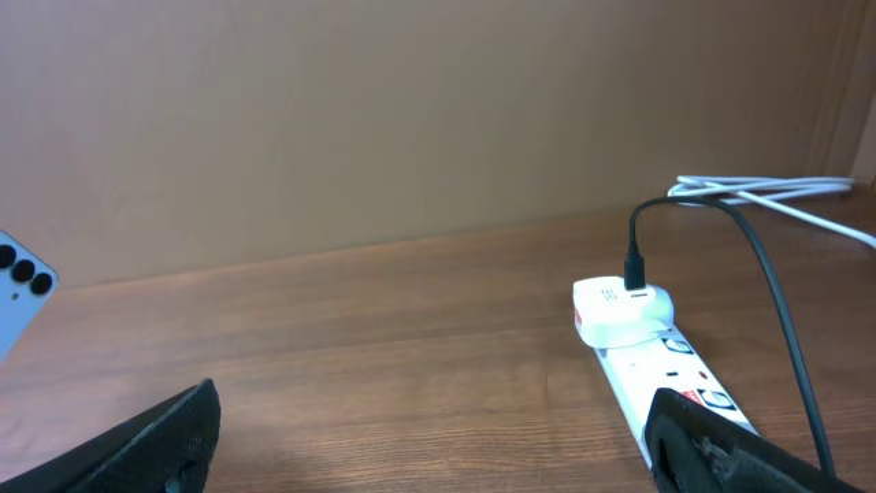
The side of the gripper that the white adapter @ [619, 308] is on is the right.
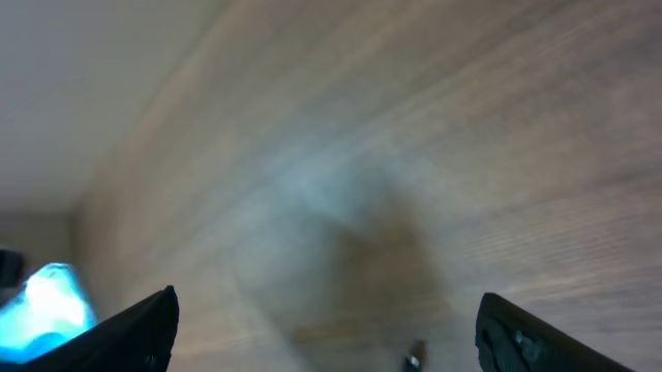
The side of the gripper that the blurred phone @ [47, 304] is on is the left.
